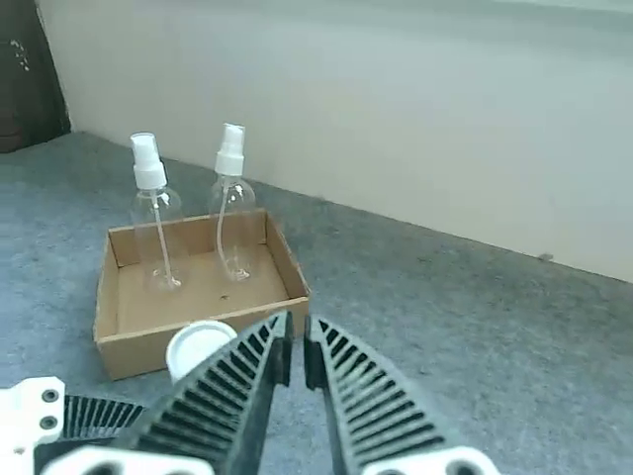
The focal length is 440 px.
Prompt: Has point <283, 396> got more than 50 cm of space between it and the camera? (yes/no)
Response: No.

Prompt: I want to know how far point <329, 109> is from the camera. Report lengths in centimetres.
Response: Close to 50.3 cm.

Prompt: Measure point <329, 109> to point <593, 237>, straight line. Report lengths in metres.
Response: Roughly 0.305 m.

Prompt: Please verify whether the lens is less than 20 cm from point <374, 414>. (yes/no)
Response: Yes.

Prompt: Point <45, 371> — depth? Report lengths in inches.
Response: Point <45, 371> sits about 13.0 in away.

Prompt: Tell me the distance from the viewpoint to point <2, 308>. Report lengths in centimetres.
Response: It's 38.5 cm away.

